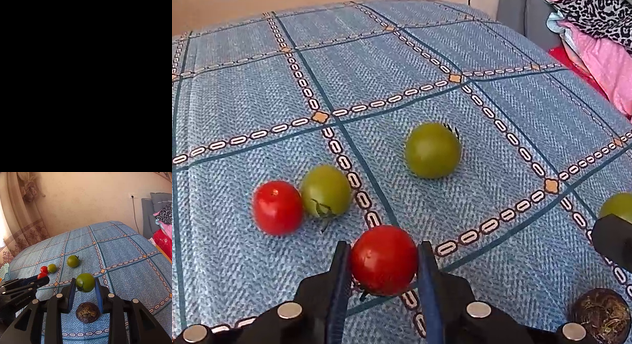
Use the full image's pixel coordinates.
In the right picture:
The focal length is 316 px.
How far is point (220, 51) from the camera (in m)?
0.308
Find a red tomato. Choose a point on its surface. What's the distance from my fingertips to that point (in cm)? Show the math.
Where the fingertips would meet: at (380, 256), depth ≈ 13.1 cm
Red tomato: at (384, 266), depth ≈ 10.9 cm
Ahead = object depth - fingertip depth = 10.9 - 13.1 = -2.2 cm
Right of the fingertips ≈ 0.1 cm
Down from the fingertips ≈ -0.2 cm
Straight-line distance = √(ahead² + right² + down²) = √((-2.2)² + 0.1² + (-0.2)²) = 2.2 cm
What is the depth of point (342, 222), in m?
0.175
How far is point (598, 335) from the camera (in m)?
0.114
